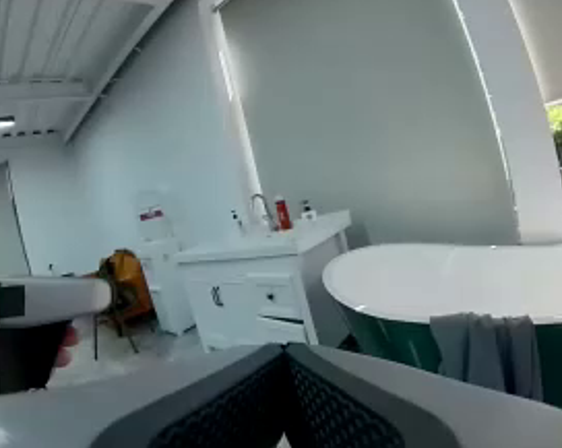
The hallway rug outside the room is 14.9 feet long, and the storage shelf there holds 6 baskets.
1. Tell me how far into the scene the spot at (509, 137) sits, measured from the camera. I need it in centimetres. Roughly is fine.
The spot at (509, 137) sits about 105 cm away.
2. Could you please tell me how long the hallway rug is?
The hallway rug is 14.9 feet long.
3. whats closer to the camera the spot at (536, 221) or the cloth near (490, 349)
The cloth near (490, 349) sits closer.
4. how much further back is the spot at (149, 110) compared to the spot at (273, 46)
I need it in centimetres. Roughly is fine.
Around 86 cm, I think.
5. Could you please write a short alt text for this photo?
A tilted view of a white-walled room with a bathtub, a white sink cabinet and part of a gripper in the foreground.
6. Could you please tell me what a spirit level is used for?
A spirit level is used to check whether a surface is perfectly horizontal or vertical.
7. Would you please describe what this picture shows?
The picture shows a bright room with a white sink cabinet holding a few bottles, a green and white tub with a grey cloth over its edge, an orange item on a chair in the background, and gripper parts in the foreground.
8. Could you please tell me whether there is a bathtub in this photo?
Yes, there is a bathtub on the right side of the photo.
